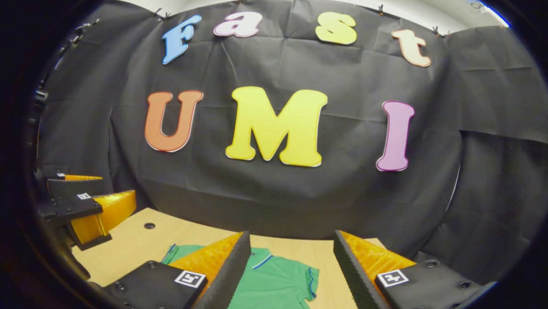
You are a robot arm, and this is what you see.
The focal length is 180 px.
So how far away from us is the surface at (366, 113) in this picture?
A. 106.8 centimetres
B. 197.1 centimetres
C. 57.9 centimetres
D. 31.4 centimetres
C.
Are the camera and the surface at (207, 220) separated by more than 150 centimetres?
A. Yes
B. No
B.
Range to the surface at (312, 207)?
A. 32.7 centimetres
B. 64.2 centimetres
B.
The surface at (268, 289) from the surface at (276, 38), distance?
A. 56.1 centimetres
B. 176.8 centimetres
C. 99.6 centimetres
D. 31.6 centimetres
C.
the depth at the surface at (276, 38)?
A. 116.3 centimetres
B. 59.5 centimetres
B.
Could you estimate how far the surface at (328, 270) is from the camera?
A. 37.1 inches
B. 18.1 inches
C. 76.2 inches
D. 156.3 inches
B.
